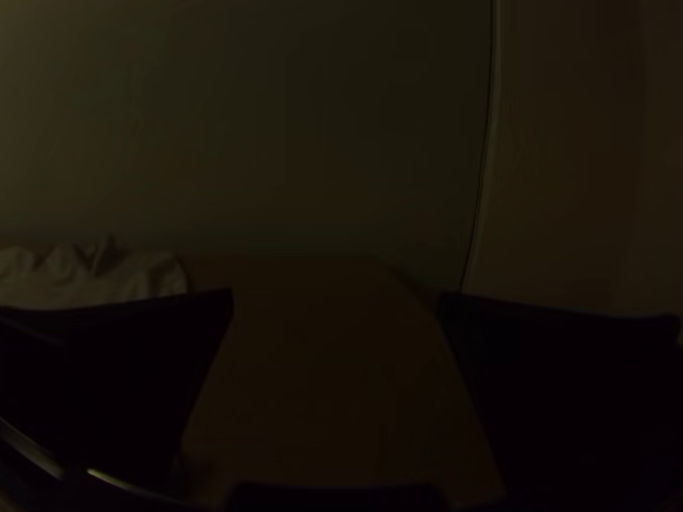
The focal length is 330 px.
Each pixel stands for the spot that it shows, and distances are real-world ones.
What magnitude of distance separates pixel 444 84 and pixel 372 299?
1.515 ft

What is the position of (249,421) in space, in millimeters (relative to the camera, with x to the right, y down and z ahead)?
(-71, 132, 225)

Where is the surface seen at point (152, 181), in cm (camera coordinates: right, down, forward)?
(-33.4, -12.3, 49.4)

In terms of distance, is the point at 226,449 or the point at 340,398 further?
the point at 340,398

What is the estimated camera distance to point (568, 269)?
1.668 feet

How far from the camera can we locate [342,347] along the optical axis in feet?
1.097

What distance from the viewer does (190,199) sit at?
524 mm

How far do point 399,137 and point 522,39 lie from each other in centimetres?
36.9

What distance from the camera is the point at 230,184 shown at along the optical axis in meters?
0.536

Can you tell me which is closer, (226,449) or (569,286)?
(226,449)

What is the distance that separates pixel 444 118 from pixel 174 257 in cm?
58.0

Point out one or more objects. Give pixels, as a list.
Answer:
- shirt (26, 274)

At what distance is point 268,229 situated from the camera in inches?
22.94

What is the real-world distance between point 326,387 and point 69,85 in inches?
25.82

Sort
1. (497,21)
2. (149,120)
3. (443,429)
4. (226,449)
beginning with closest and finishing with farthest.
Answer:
(226,449)
(443,429)
(149,120)
(497,21)

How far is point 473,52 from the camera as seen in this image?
22.43 inches

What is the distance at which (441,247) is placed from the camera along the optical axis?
707mm

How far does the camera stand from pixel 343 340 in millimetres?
347
